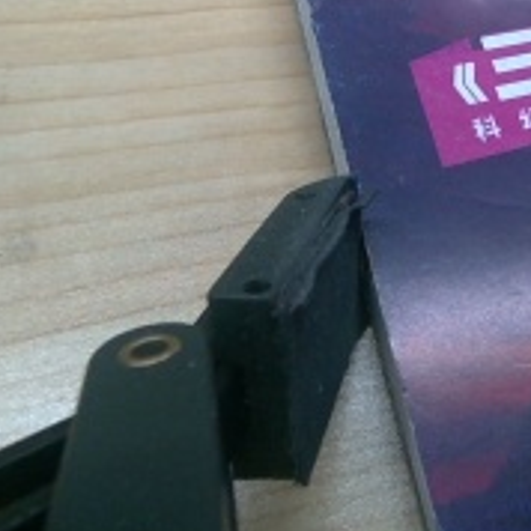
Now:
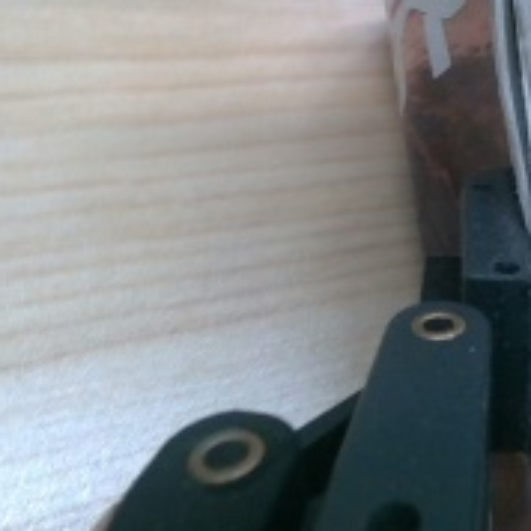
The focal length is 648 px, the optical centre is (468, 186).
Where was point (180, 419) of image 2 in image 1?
hidden
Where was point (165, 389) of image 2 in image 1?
hidden
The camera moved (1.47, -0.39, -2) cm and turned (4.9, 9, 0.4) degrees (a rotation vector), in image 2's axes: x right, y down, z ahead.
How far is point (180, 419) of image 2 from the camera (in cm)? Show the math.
Match in image 1: hidden, so can't triangulate
Depth ≈ 11.6 cm
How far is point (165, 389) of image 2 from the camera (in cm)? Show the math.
Match in image 1: hidden, so can't triangulate
Depth ≈ 11.8 cm
